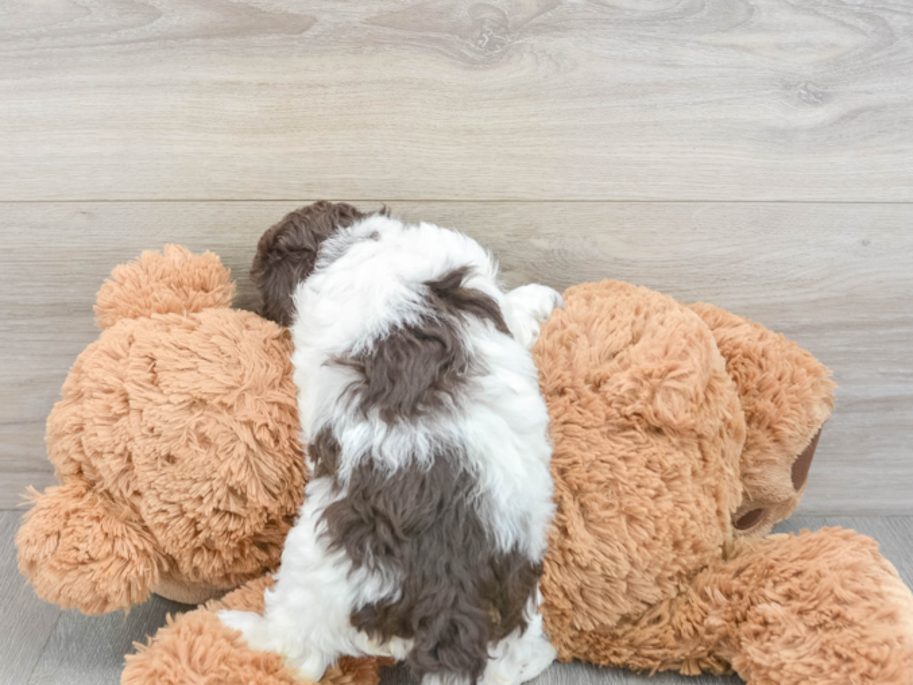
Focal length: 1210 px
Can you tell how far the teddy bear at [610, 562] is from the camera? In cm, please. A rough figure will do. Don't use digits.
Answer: Sixty-five centimetres.
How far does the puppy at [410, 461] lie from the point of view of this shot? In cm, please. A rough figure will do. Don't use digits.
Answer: Fifty-nine centimetres.
